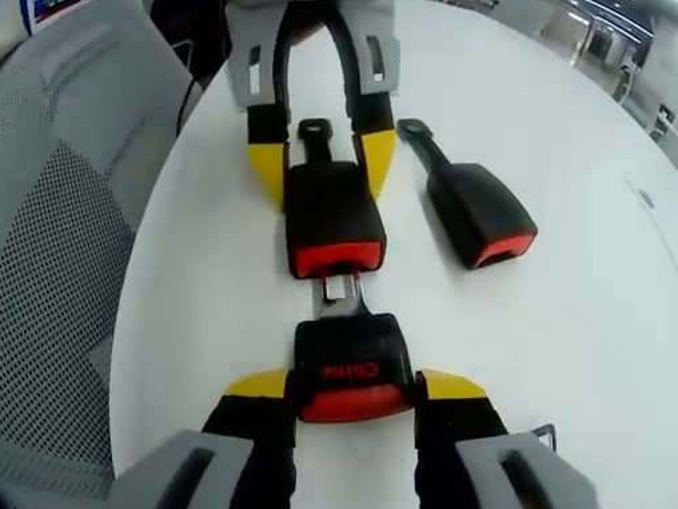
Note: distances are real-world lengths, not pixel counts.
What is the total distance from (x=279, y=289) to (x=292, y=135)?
14.5 centimetres

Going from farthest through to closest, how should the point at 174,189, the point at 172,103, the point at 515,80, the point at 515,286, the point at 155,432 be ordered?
the point at 515,80 → the point at 172,103 → the point at 174,189 → the point at 515,286 → the point at 155,432

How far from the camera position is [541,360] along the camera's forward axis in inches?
5.33

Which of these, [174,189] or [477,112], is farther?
[477,112]

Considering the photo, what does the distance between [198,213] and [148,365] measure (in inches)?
4.32

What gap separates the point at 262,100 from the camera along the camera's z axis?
0.129 m

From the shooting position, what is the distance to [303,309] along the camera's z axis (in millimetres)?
150

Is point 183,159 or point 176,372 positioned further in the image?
point 183,159

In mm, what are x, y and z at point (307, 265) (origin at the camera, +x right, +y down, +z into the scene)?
(-16, 5, 145)

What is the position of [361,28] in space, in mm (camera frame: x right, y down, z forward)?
(11, -120, 115)

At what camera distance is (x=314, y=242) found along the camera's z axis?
13.9cm

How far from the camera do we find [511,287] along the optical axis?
163 millimetres

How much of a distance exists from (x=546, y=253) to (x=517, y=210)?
62 mm

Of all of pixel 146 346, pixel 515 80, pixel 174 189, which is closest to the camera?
pixel 146 346

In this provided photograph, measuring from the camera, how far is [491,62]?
38.3 cm

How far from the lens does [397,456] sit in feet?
0.357

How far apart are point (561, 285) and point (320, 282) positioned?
0.180m

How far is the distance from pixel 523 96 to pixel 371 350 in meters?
0.444

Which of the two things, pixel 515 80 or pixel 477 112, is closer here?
pixel 477 112

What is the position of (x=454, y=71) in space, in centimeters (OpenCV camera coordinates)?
(17.2, -27.5, 33.4)

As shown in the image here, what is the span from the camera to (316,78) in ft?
0.991

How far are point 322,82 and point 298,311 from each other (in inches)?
10.95

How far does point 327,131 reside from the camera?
22.3cm
